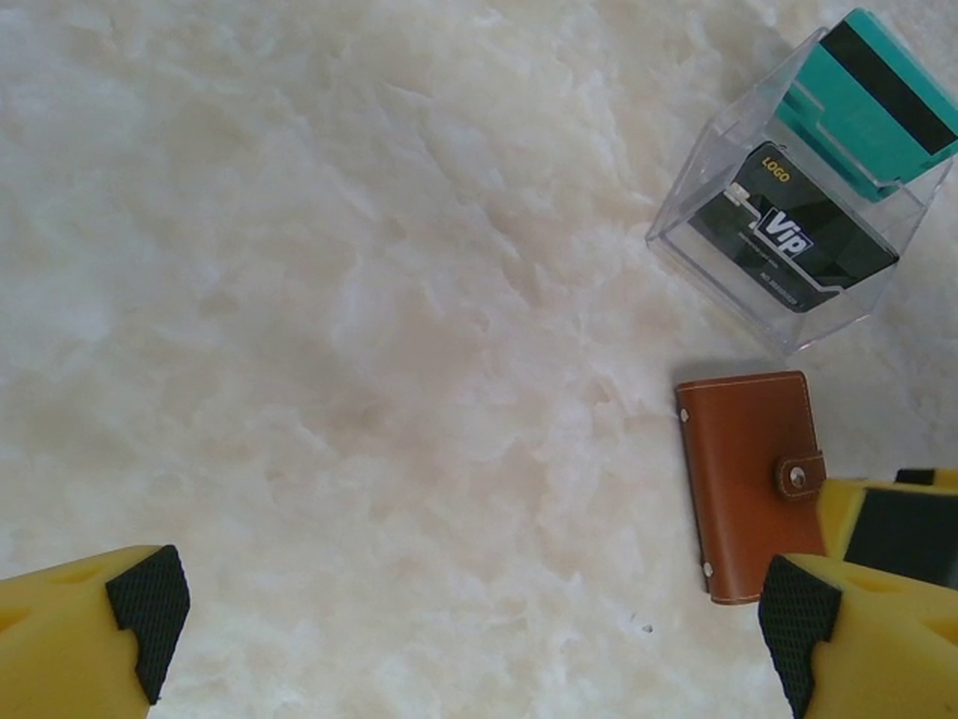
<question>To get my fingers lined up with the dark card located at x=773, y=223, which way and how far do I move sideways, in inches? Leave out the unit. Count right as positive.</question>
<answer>+5.9</answer>
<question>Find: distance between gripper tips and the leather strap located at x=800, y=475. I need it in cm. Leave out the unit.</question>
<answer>25.0</answer>
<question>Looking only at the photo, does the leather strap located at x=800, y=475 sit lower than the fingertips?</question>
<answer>no</answer>
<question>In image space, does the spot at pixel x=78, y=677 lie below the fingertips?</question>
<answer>yes</answer>
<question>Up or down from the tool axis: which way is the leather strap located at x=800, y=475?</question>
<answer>down</answer>
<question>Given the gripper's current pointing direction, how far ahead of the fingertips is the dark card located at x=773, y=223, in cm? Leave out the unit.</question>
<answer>22.5</answer>
